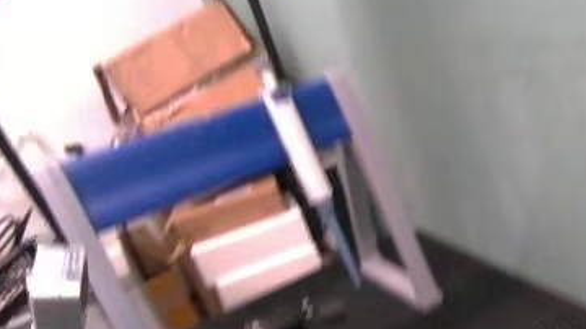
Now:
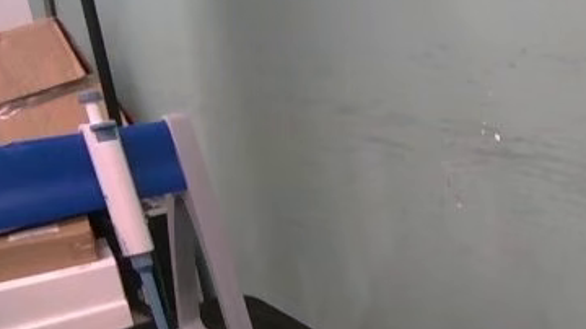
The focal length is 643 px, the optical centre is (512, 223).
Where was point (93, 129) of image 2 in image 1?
[271, 94]
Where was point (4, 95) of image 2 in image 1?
[192, 74]
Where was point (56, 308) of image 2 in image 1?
[261, 255]
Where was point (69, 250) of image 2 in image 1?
[263, 205]
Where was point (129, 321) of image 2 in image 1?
[319, 262]
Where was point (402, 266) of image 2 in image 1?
[553, 188]
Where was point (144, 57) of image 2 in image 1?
[297, 21]
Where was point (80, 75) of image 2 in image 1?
[248, 47]
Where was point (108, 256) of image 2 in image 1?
[294, 207]
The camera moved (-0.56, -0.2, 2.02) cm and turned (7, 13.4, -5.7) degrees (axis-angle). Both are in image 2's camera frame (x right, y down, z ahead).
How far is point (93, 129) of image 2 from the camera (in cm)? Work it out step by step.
In image 1: (271, 94)
Lens distortion: small
Without the rotation = (271, 94) rotated by (-7, -13.4, 5.7) degrees = (99, 130)
Parallax in x = 99 - 93 = 6 px, too small to triangulate
Depth by eye ≈ 53.9 cm
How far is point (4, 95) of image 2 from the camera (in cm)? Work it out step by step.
In image 1: (192, 74)
Lens distortion: too large to triangulate
Depth by eye ≈ 141.9 cm
